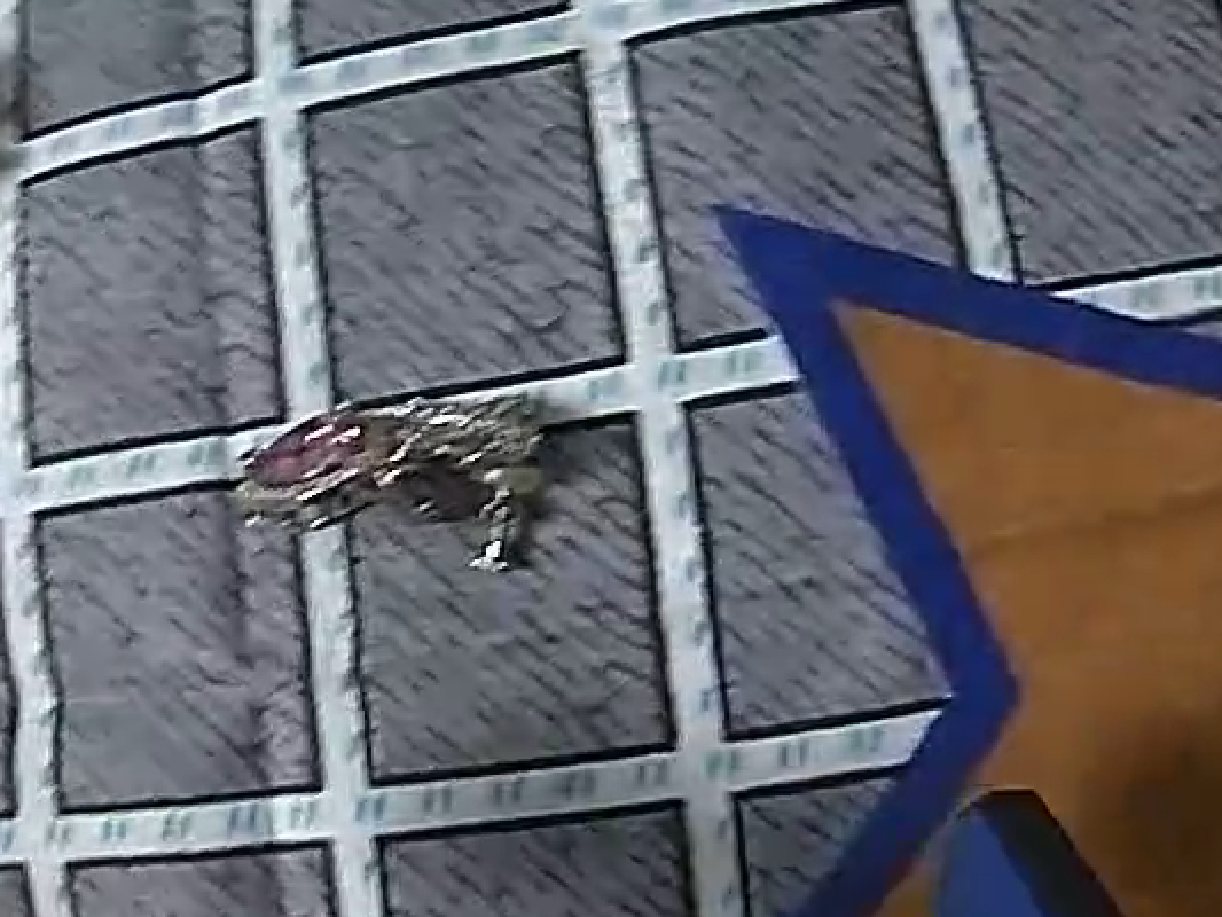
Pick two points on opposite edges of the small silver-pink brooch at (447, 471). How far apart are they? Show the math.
Real span ≈ 3.2 cm
Edges: (277, 434), (543, 493)
Apparent span = √((543 - 277)² + (493 - 434)²) = 272 px
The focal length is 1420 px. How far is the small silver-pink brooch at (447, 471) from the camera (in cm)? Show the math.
Depth = focal length · real span / apparent span = 1420 · 3.2 / 272 = 16.7 cm
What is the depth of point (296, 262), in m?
0.17
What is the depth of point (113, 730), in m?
0.16
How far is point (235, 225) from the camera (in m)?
0.17
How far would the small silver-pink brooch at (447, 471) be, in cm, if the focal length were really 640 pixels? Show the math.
Depth = focal length · real span / apparent span = 640 · 3.2 / 272 = 7.5 cm
